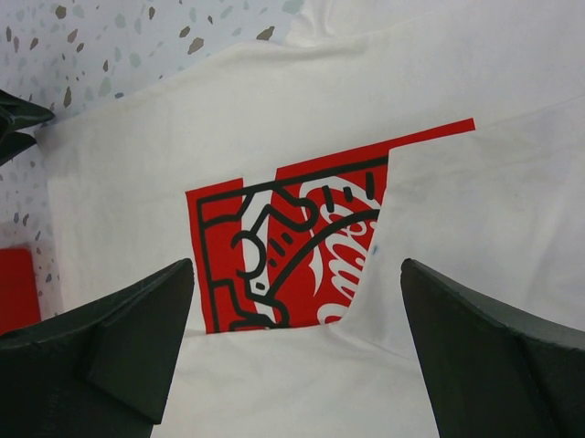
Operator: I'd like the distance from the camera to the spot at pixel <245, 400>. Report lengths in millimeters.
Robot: Close to 329 mm.
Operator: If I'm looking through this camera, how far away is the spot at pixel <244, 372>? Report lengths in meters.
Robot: Its depth is about 0.329 m.
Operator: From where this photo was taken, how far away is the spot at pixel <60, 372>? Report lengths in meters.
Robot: Estimated at 0.067 m.
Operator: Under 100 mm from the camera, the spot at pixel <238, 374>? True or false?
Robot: False.
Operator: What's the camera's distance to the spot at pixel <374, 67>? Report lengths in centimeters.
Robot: Roughly 26.7 cm from the viewpoint.
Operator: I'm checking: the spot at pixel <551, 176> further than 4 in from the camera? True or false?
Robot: True.
